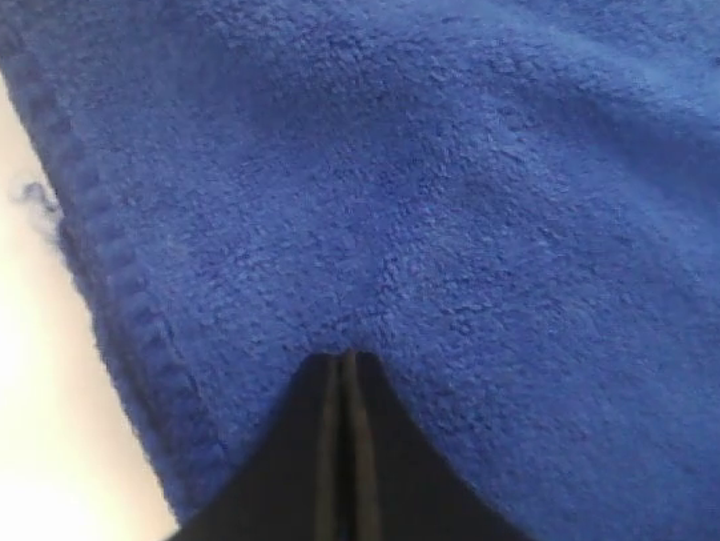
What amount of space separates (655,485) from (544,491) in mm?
23

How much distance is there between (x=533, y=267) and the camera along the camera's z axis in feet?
0.42

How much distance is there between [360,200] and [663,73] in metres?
0.07

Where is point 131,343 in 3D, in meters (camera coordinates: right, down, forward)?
(-0.040, 0.013, 0.115)

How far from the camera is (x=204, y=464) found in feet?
0.38

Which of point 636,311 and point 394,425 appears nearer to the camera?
point 394,425

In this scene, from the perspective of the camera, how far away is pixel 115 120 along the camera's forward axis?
11.4cm

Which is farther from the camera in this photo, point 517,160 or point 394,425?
point 517,160

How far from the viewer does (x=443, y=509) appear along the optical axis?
73 mm

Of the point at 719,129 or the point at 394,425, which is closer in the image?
the point at 394,425

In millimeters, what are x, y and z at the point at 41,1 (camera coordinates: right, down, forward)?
(-55, -47, 110)

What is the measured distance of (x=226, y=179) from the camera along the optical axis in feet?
0.39

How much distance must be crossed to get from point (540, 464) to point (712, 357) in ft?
0.14

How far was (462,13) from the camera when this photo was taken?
0.12 m

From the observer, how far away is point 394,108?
0.12 metres

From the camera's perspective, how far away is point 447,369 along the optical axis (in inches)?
4.90

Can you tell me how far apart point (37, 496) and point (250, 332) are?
5.5 cm

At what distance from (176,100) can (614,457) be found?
108mm

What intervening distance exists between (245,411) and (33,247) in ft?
0.17

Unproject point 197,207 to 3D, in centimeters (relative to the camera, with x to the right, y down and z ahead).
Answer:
(-2.9, -1.1, 11.7)

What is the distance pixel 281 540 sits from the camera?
0.217 ft
